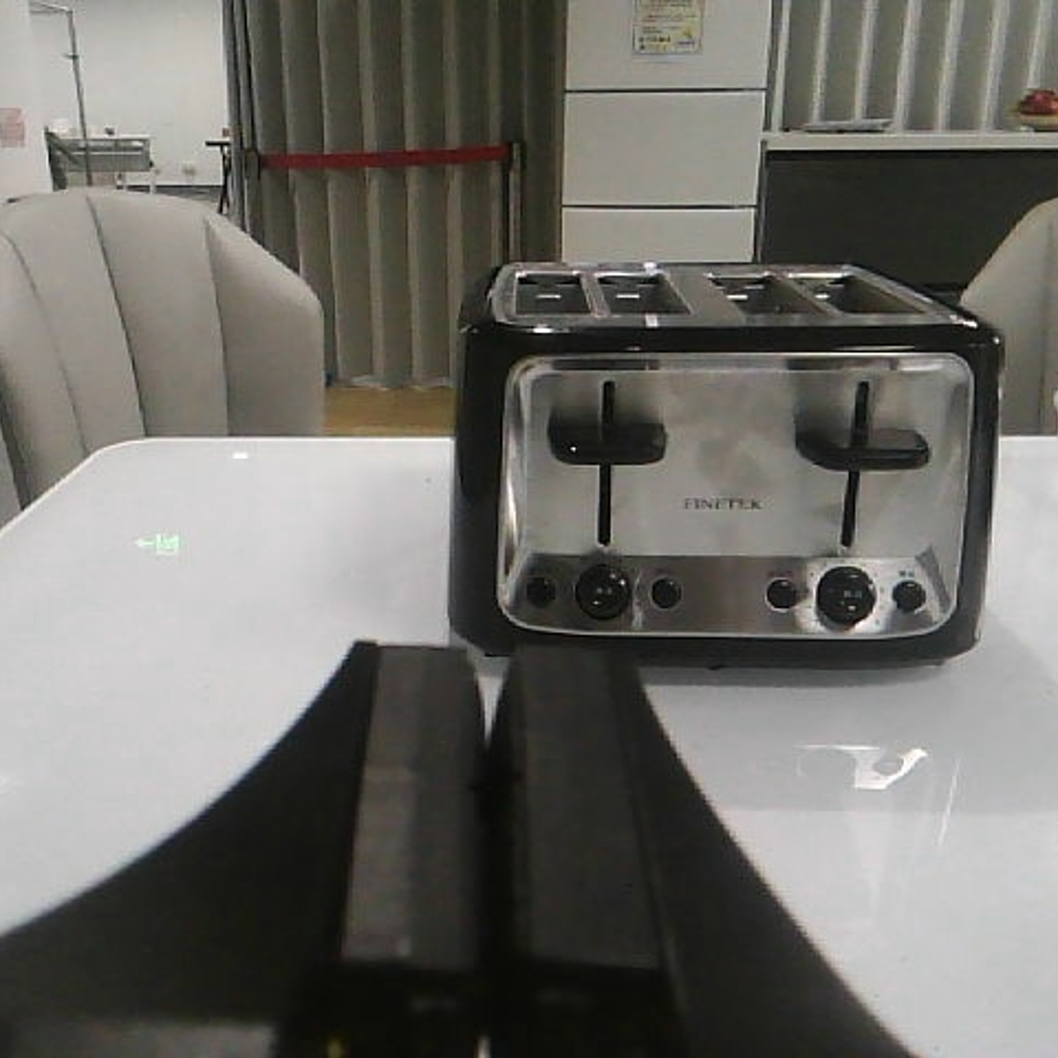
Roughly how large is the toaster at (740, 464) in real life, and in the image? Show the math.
True size ≈ 24.7 cm
Endpoints: (458, 461), (993, 467)
Size in the image = sqrt((993 - 458)^2 + (467 - 461)^2) = 535 px
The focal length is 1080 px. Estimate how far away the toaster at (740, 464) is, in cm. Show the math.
Distance = focal length * true size / size in the image = 1080 * 24.7 / 535 = 49.9 cm
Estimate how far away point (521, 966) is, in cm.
7.2
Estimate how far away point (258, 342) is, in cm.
162.0
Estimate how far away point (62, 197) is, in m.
1.473
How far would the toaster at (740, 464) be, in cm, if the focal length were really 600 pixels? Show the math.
Distance = focal length * true size / size in the image = 600 * 24.7 / 535 = 27.7 cm
